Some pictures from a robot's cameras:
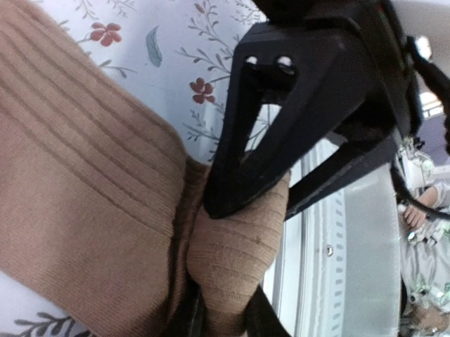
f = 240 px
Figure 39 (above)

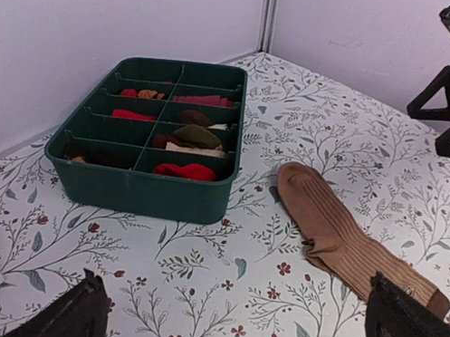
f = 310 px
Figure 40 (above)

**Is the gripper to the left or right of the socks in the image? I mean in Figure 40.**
Left.

